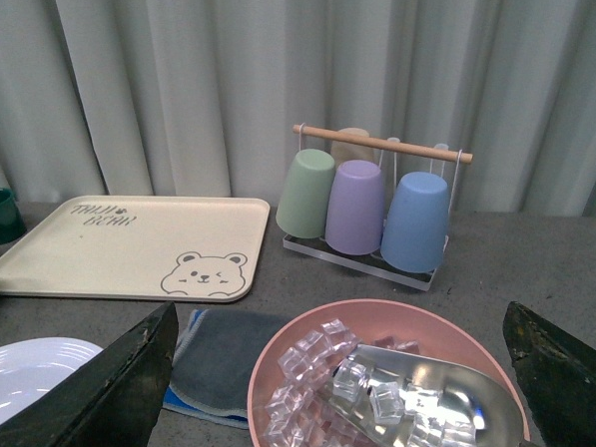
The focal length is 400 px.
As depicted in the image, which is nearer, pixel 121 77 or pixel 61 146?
pixel 121 77

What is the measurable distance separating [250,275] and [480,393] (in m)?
0.34

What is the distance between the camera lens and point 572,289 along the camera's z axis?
0.54 m

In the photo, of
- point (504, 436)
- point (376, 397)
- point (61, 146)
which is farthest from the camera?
point (61, 146)

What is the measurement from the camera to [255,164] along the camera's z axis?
2.360 ft

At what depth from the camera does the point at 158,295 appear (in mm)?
527

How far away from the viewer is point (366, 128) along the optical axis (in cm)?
66.8

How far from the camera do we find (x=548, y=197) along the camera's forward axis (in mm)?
726

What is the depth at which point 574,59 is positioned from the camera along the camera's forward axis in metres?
0.61

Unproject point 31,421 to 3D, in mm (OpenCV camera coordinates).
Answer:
(-42, 31, 63)

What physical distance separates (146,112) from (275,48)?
252 millimetres

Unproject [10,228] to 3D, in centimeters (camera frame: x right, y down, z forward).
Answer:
(-47.5, 0.9, 65.3)

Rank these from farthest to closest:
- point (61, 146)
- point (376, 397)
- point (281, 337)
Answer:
point (61, 146), point (281, 337), point (376, 397)

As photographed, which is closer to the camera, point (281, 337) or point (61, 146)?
point (281, 337)

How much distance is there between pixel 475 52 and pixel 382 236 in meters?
0.33

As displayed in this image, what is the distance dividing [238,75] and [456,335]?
1.660 ft

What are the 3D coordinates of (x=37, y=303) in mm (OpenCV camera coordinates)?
(-346, 107, 526)

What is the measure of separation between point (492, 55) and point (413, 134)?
0.17 metres

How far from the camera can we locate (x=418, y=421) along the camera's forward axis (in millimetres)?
289

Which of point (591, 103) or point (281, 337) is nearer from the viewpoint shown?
point (281, 337)

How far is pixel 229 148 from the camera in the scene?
2.344 feet

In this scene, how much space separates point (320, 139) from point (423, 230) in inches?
8.91

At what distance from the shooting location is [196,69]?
0.61 m
